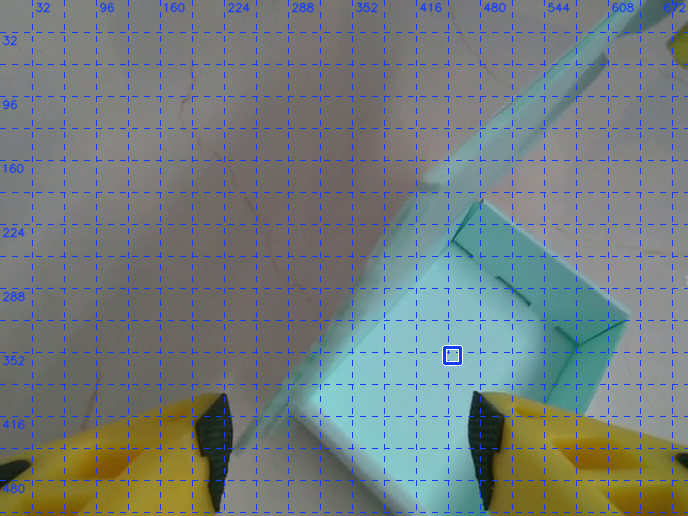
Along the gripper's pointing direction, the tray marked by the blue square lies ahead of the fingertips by 12.0 centimetres.
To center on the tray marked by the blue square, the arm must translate right.
